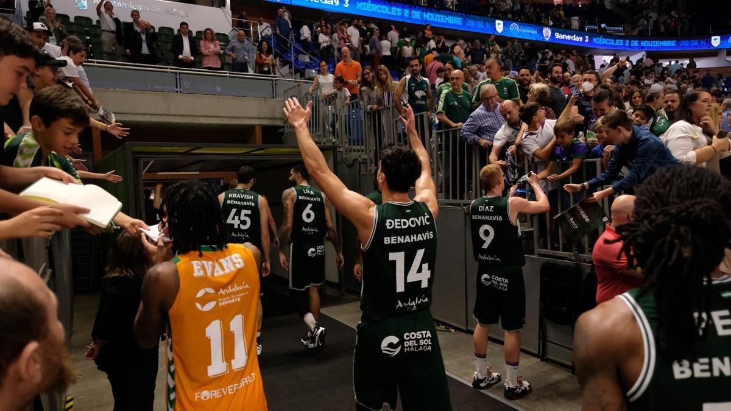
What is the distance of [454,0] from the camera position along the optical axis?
24.2 metres

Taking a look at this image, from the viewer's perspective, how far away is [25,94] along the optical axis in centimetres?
397

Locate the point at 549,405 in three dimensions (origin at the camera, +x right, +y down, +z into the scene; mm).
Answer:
(1623, 1766, 4066)

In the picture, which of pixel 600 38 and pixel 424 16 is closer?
pixel 424 16

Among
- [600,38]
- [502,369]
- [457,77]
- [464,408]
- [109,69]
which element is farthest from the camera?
[600,38]

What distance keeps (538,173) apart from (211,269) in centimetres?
398

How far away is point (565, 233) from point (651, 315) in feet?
11.2

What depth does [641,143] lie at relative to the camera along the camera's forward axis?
3945mm

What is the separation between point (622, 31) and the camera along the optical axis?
97.3 feet

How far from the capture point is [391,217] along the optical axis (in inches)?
108

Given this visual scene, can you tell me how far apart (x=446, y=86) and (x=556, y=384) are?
417 cm

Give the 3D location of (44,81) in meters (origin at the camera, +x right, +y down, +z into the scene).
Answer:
(-2.44, -0.94, 3.50)

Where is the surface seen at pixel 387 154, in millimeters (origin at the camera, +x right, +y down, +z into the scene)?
(135, -310, 2787)

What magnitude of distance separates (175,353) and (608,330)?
1.88 meters

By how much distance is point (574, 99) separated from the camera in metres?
5.33

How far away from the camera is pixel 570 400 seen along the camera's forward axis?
412 cm

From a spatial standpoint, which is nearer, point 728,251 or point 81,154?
point 728,251

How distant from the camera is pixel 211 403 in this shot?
2.20 meters

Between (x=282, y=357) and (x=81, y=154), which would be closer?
(x=282, y=357)

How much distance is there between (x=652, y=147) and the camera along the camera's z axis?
12.9 feet

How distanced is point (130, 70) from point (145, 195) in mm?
3322

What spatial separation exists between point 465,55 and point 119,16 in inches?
461

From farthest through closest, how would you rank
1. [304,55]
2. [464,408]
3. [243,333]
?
1. [304,55]
2. [464,408]
3. [243,333]
